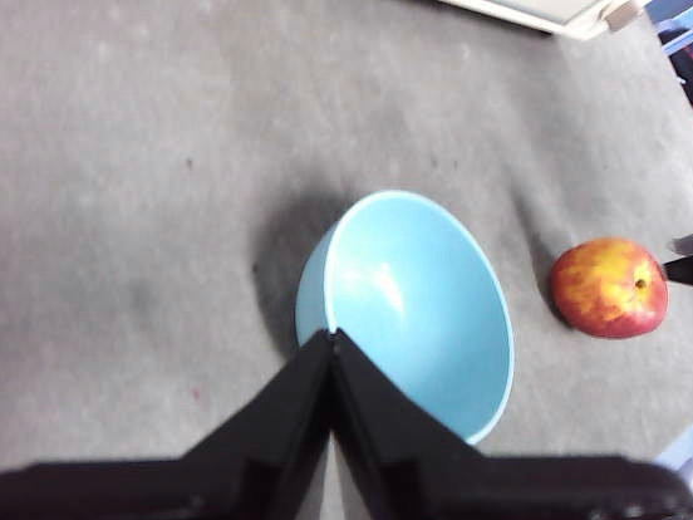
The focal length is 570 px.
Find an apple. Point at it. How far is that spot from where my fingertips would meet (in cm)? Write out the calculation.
Where the fingertips would meet: pixel (334, 369), depth ≈ 12.3 cm
Apple: pixel (609, 281), depth ≈ 40.0 cm
Forward = object depth − fingertip depth = 40.0 − 12.3 = 27.7 cm
Right of the fingertips ≈ 19.4 cm
Down from the fingertips ≈ 0.5 cm
Total distance = √(forward² + right² + down²) = √(27.7² + 19.4² + 0.5²) = 33.8 cm
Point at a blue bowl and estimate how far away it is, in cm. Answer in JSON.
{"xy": [399, 275], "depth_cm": 32.8}
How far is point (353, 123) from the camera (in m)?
0.369
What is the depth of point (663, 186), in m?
0.662
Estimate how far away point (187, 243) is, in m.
0.266
